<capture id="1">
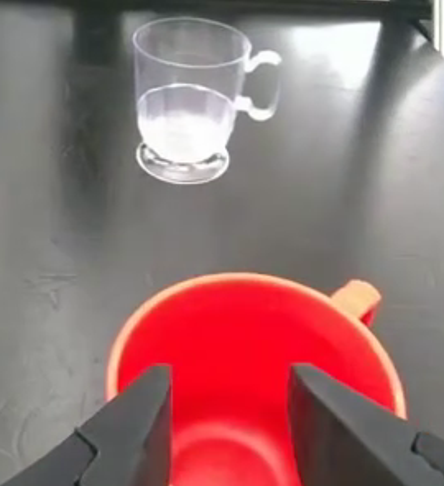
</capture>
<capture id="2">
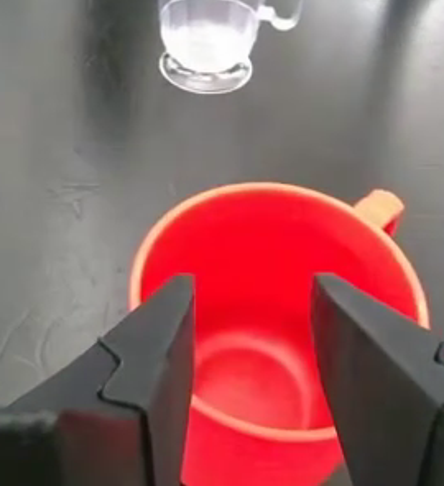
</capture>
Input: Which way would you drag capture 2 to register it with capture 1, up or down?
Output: down
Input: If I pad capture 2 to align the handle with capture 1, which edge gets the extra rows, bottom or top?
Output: top
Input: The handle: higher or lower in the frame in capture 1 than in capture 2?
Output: lower
